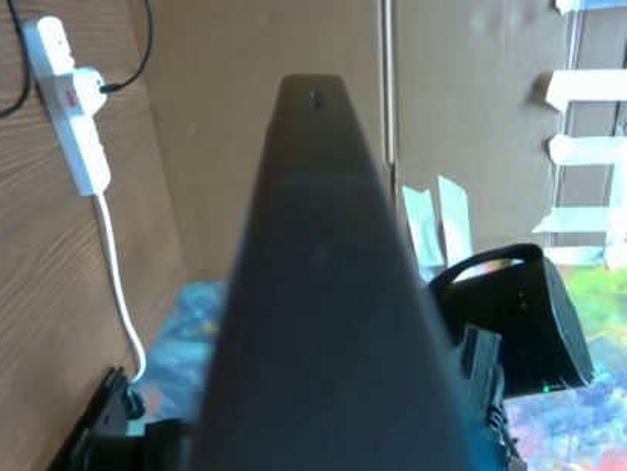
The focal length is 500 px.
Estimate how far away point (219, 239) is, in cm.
102.6
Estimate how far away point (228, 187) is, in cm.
97.6
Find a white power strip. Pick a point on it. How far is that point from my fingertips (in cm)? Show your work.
Where the fingertips would meet: at (268, 452), depth ≈ 9.5 cm
White power strip: at (69, 84), depth ≈ 55.3 cm
Ahead = object depth − fingertip depth = 55.3 − 9.5 = 45.8 cm
Right of the fingertips ≈ -22.7 cm
Down from the fingertips ≈ -24.8 cm
Distance = √(ahead² + right² + down²) = √(45.8² + (-22.7)² + (-24.8)²) = 56.8 cm
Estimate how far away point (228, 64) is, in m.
0.879
